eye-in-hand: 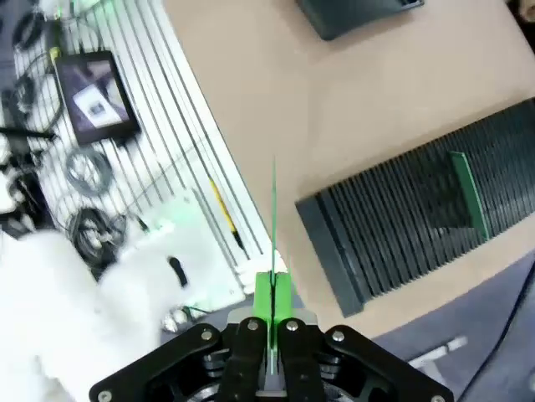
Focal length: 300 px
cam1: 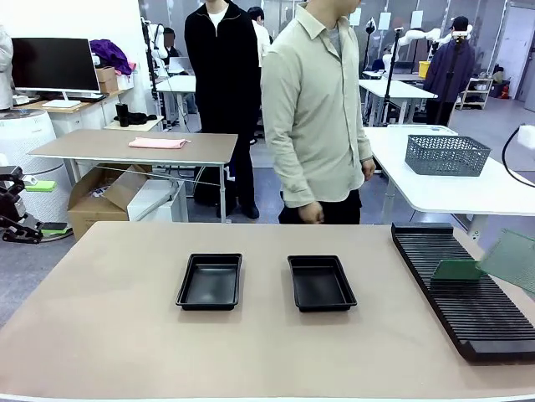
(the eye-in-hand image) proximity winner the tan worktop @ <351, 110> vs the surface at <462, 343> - The tan worktop @ <351, 110>
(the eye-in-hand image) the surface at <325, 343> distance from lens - 96 mm
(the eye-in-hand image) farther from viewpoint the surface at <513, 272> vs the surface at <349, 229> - The surface at <513, 272>
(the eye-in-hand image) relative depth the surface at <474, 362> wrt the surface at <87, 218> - 705 mm
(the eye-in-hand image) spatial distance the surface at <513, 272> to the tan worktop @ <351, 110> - 1587 mm
